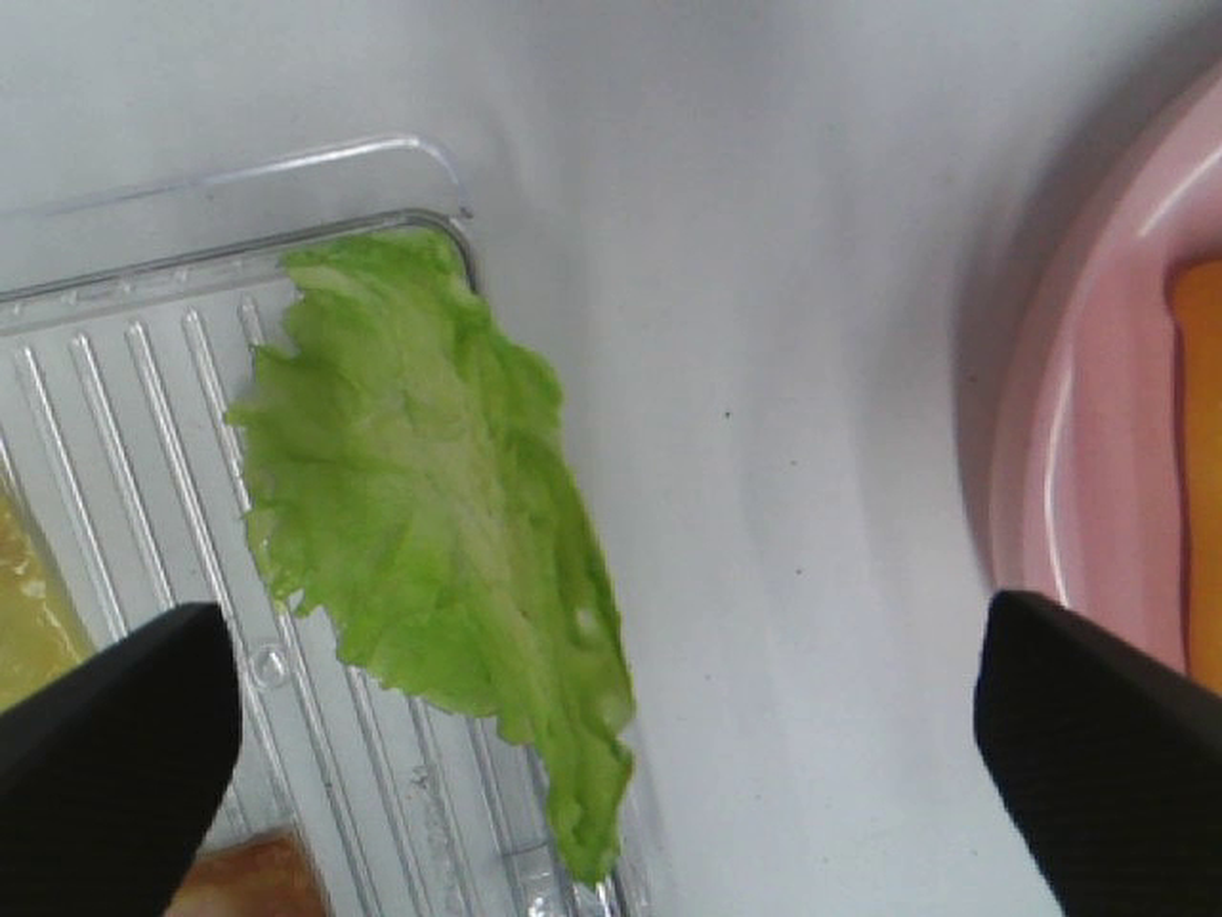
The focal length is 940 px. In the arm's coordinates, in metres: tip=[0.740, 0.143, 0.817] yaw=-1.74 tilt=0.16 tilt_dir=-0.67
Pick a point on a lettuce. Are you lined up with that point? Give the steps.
Lettuce: pixel (417, 507)
Spot straight below the gripper: (586, 560)
Error right in the picture ≈ -0.030 m
Error up in the picture ≈ 0.001 m
Picture right, in the arm's axes = (cos(yaw), sin(yaw)) = (cos(-1.74), sin(-1.74)) = (-0.168, -0.986)
Picture up, in the arm's axes = (-sin(yaw), cos(yaw)) = (0.986, -0.168)
Move = error right × picture right + error up × picture up = -0.030 × (-0.168, -0.986) + 0.001 × (0.986, -0.168) = (0.006, 0.029) m
Goal = tip + move = (0.740, 0.143) + (0.006, 0.029) = (0.746, 0.172) m
Length of the move = √(0.006² + 0.029²) = 0.030 m
Lined up (within 0.02 m)? 0.030 ≥ 0.02, so no
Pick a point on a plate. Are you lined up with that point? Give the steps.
Plate: pixel (1083, 495)
Spot straight below the gripper: (586, 560)
Error right in the picture ≈ 0.111 m
Error up in the picture ≈ -0.003 m
Picture right, in the arm's axes = (cos(yaw), sin(yaw)) = (cos(-1.74), sin(-1.74)) = (-0.168, -0.986)
Picture up, in the arm's axes = (-sin(yaw), cos(yaw)) = (0.986, -0.168)
Move = error right × picture right + error up × picture up = 0.111 × (-0.168, -0.986) + (-0.003) × (0.986, -0.168) = (-0.022, -0.109) m
Goal = tip + move = (0.740, 0.143) + (-0.022, -0.109) = (0.718, 0.034) m
Length of the move = √((-0.022)² + (-0.109)²) = 0.111 m
Lined up (within 0.02 m)? 0.111 ≥ 0.02, so no
